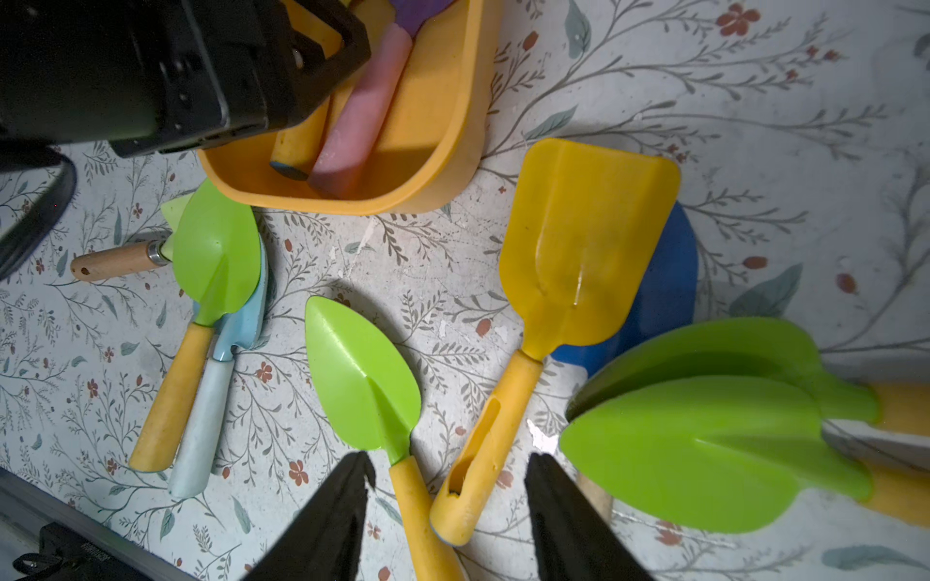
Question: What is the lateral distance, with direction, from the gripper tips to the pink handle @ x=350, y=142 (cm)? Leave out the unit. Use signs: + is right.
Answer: -6.0

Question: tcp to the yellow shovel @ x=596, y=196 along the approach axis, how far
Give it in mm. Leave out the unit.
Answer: 92

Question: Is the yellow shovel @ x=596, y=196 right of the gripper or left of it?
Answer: right

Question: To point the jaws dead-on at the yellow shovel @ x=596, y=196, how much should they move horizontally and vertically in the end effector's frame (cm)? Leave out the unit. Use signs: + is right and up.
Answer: 6.7, 5.4

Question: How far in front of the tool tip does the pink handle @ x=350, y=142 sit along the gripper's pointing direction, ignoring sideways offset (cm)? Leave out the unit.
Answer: 14.2

